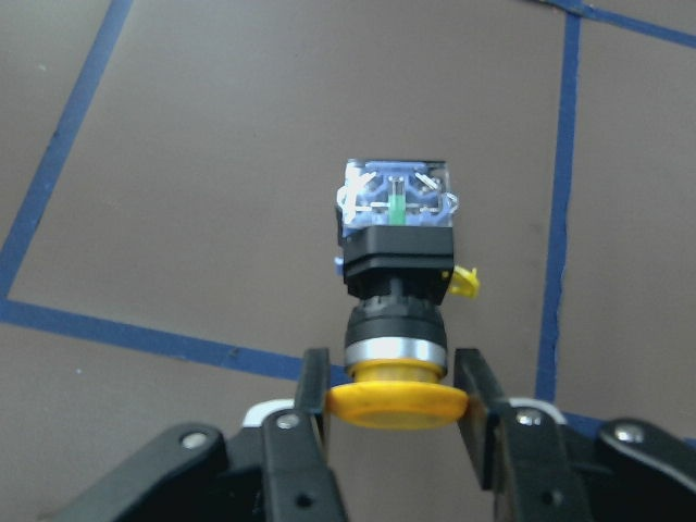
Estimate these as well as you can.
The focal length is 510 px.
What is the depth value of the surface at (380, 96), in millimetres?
Approximately 261 millimetres.
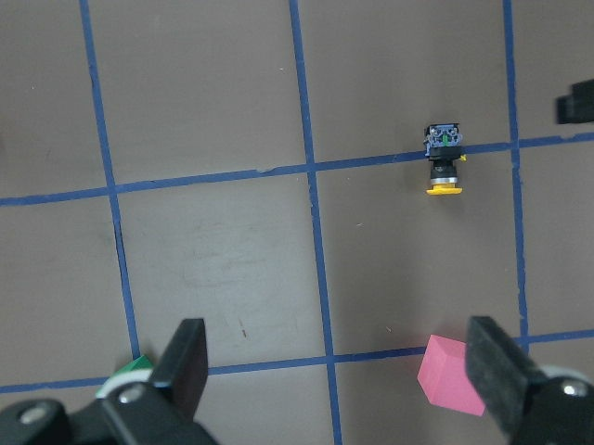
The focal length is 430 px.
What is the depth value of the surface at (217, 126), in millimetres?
Approximately 505 millimetres.
